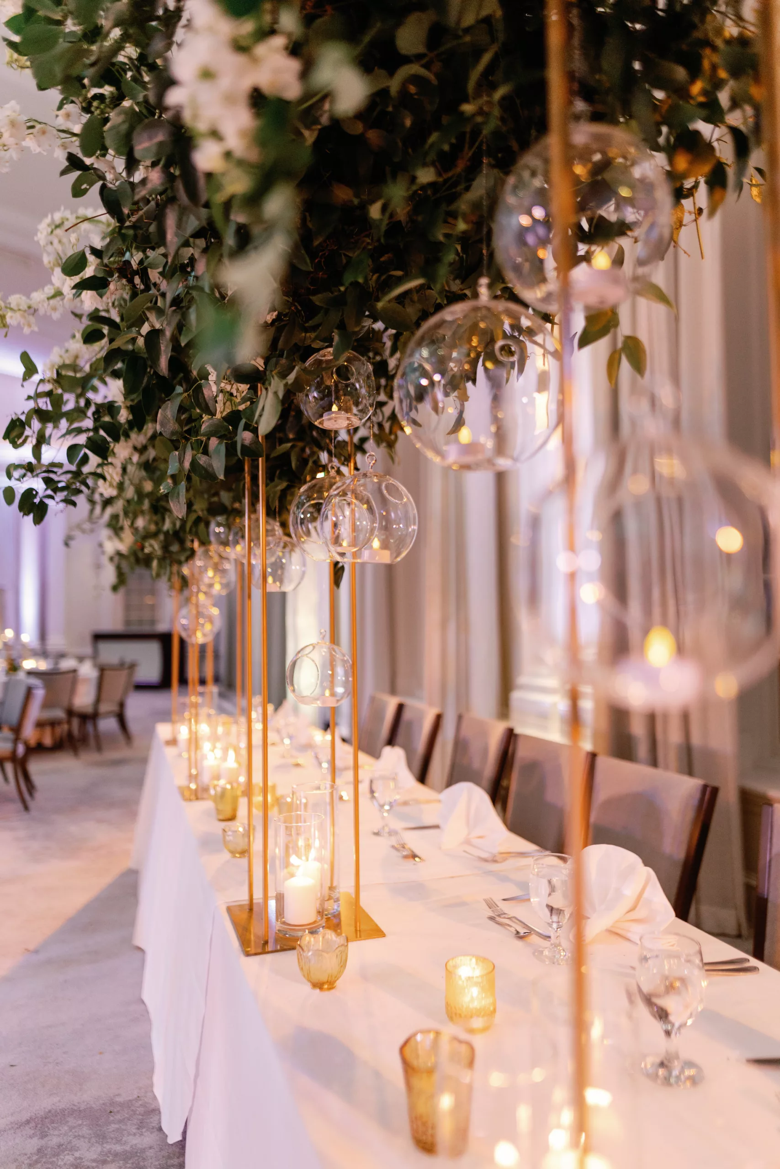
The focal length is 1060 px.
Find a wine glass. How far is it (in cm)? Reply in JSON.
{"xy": [671, 1001], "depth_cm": 116.3}
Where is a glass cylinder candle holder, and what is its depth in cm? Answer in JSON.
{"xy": [326, 809], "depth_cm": 169.8}
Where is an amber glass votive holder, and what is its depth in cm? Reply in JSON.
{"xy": [438, 1091], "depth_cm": 103.8}
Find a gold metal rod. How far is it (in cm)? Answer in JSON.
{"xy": [356, 735], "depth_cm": 154.9}
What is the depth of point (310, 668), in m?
1.747
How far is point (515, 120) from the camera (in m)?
1.117
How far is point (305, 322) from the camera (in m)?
1.276
